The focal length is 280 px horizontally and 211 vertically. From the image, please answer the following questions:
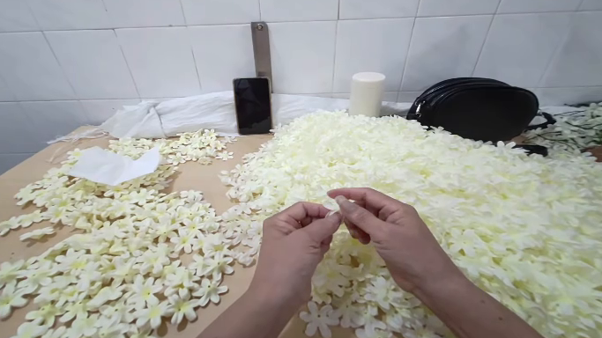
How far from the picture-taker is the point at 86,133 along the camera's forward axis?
0.580m

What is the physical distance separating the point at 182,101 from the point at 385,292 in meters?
0.550

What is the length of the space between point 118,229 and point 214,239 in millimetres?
121

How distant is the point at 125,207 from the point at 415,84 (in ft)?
2.059

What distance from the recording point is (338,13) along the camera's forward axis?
1.525 ft

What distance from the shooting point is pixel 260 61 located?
536mm

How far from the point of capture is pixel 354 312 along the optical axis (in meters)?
0.314

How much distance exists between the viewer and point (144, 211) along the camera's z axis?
15.07 inches

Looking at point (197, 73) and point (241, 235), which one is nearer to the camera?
point (241, 235)

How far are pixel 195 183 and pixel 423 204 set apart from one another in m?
0.333

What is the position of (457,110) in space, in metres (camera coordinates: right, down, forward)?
(0.280, -0.141, 0.505)

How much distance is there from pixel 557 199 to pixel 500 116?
271 millimetres

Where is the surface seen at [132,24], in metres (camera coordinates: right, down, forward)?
(-0.338, -0.378, 0.462)

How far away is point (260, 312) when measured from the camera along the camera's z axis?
0.745 feet

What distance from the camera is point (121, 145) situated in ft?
1.714

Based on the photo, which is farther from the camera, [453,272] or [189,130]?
[189,130]

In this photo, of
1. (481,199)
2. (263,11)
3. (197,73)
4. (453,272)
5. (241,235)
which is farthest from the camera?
(197,73)

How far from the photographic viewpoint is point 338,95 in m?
0.610

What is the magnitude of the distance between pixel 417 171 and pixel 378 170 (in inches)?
1.85

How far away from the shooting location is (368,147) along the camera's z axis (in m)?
0.408

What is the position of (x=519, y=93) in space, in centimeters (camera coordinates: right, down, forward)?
(39.4, -18.3, 50.6)

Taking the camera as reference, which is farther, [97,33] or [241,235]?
[97,33]

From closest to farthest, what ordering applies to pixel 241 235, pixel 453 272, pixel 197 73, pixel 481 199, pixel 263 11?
pixel 453 272 → pixel 481 199 → pixel 241 235 → pixel 263 11 → pixel 197 73
